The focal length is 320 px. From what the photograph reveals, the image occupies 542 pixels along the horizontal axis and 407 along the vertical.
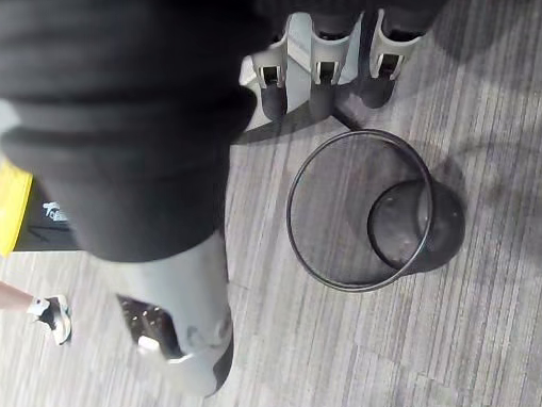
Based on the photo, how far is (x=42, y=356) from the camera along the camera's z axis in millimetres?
1790

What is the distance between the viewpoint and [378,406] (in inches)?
24.14

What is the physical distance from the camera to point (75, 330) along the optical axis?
62.38 inches

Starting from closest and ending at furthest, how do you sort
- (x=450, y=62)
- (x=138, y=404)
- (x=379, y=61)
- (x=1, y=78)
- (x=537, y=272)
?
(x=1, y=78) < (x=379, y=61) < (x=537, y=272) < (x=450, y=62) < (x=138, y=404)

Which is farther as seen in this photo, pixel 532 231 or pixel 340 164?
pixel 340 164

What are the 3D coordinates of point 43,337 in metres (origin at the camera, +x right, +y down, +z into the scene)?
(-1.296, 0.759, 1.849)

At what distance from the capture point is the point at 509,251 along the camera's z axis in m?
0.530

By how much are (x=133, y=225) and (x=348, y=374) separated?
2.373ft

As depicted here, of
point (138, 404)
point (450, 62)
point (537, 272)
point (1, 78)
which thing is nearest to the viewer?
point (1, 78)

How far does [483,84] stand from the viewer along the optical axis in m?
0.595

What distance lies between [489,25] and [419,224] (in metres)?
0.409

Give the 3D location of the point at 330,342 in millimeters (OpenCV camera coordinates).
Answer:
(129, 298, 699)

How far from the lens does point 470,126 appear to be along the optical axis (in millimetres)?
600

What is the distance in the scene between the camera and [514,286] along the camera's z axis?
0.517 meters

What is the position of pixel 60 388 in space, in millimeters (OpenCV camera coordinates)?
(-1001, 877, 1546)

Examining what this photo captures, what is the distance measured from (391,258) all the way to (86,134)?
0.660 m

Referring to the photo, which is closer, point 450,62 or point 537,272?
point 537,272

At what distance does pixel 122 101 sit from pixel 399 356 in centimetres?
68.8

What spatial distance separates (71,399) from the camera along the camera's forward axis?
1.440 m

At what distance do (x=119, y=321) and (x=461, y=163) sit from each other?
52.12 inches

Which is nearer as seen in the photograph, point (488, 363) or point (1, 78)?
point (1, 78)

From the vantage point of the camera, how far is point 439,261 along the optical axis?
59.1 cm
